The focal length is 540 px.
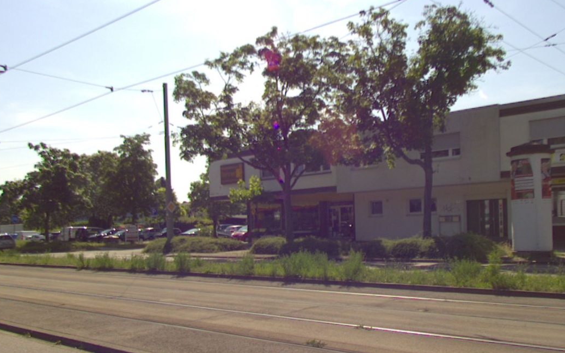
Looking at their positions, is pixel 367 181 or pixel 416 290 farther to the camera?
pixel 367 181

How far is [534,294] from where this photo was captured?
9.84m

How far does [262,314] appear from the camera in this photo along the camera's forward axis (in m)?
9.12

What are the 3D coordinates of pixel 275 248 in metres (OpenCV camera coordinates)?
(-0.38, 3.55, 27.13)

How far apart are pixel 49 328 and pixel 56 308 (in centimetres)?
248

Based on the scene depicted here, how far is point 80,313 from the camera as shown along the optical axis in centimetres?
1022

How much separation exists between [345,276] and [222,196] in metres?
28.8

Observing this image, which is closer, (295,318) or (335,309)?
(295,318)

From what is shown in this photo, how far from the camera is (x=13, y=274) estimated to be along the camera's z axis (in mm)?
20182

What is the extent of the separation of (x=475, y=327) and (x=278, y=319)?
2987mm

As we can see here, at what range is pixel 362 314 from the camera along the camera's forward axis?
877 cm

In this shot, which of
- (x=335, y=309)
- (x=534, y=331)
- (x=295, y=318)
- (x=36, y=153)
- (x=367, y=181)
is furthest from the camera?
(x=36, y=153)

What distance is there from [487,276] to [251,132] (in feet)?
57.6

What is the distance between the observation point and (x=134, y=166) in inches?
1891

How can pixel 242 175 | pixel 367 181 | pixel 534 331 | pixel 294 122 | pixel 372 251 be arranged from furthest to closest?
pixel 242 175 → pixel 367 181 → pixel 294 122 → pixel 372 251 → pixel 534 331

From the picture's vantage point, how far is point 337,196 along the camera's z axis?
36.5m

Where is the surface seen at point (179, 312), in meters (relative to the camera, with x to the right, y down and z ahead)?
(-1.84, 2.35, 9.46)

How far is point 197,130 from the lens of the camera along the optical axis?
27.4 m

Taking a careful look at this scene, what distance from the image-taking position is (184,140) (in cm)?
2640

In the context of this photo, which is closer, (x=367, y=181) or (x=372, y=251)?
(x=372, y=251)

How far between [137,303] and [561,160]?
21.9 meters

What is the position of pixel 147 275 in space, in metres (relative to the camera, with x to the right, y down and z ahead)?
(-4.41, 3.15, 17.56)

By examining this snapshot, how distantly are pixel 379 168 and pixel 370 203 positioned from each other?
3575 mm
